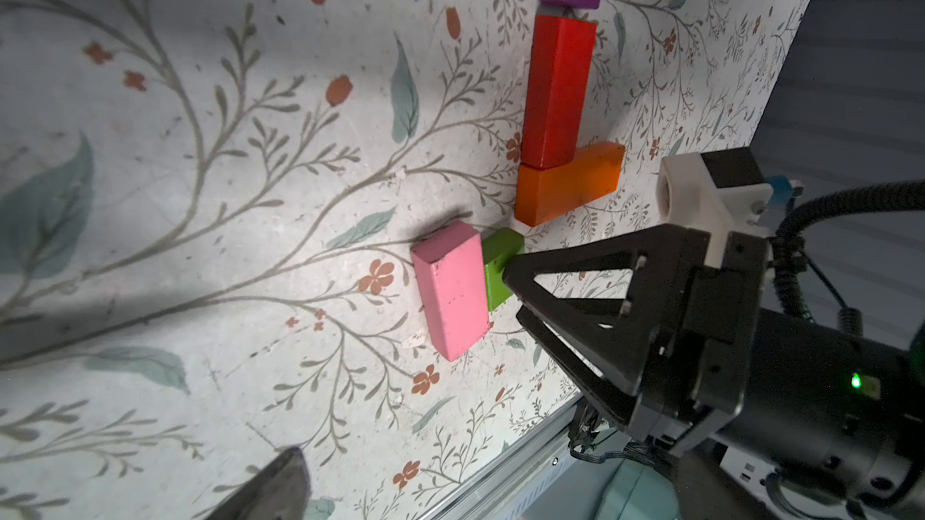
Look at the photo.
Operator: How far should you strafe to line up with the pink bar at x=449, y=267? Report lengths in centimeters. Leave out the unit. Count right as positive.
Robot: -1.9
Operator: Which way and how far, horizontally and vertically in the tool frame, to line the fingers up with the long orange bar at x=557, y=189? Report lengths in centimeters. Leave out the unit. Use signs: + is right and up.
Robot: 3.2, 3.0
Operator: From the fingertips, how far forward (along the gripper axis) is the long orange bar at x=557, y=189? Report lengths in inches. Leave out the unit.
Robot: 5.0
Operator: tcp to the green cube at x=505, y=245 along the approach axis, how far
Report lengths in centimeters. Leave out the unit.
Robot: 10.5
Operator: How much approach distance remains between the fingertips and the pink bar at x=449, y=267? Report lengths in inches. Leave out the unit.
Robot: 2.9
